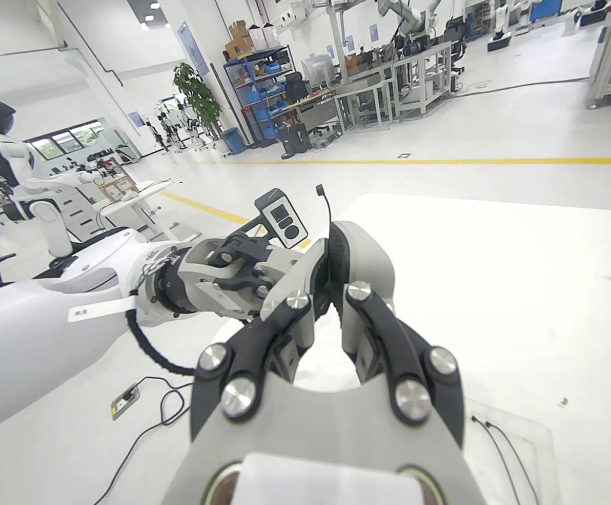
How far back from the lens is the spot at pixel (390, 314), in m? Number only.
0.08
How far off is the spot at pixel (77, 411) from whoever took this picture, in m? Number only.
1.36
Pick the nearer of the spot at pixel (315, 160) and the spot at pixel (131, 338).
spot at pixel (131, 338)
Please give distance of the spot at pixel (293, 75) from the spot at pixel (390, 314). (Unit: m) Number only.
4.93
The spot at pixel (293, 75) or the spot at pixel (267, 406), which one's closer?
spot at pixel (267, 406)
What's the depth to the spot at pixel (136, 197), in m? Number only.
2.15
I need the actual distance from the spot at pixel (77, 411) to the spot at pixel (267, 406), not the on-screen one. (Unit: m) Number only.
1.90
